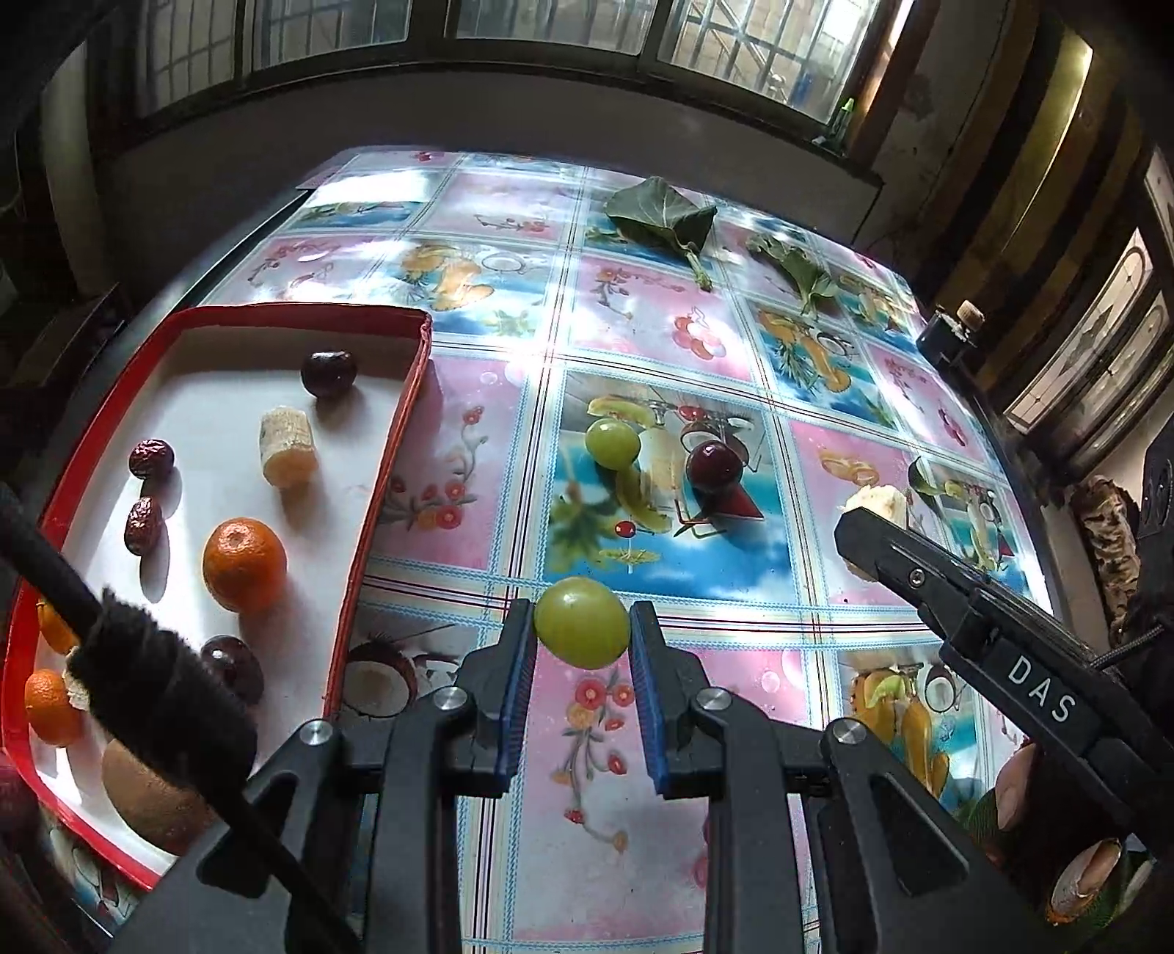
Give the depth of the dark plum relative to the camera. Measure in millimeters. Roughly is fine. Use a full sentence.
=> Seen from the camera, the dark plum lies at a depth of 207 millimeters.
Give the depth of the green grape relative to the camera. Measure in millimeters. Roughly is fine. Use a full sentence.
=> Seen from the camera, the green grape lies at a depth of 114 millimeters.
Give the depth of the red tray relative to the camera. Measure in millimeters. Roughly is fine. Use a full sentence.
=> Seen from the camera, the red tray lies at a depth of 161 millimeters.
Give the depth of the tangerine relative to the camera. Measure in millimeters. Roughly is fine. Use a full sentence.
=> Seen from the camera, the tangerine lies at a depth of 127 millimeters.
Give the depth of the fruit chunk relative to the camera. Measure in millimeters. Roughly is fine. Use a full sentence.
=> Seen from the camera, the fruit chunk lies at a depth of 160 millimeters.
